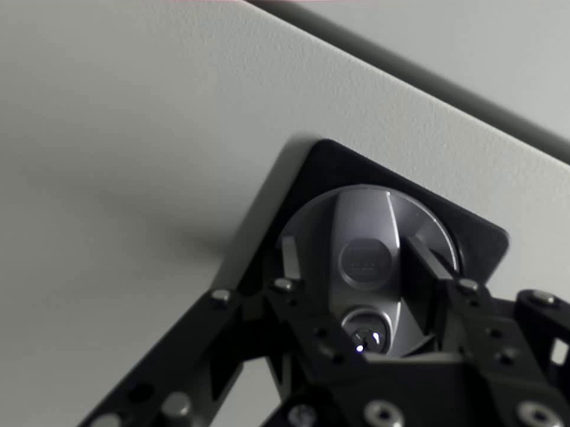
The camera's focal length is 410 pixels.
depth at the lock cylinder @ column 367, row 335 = 6.3 inches.
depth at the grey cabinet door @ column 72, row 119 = 6.7 inches.
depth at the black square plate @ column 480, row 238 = 6.3 inches.
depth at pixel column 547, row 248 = 6.4 inches.
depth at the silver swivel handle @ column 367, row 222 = 6.4 inches.
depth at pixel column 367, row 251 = 6.4 inches.
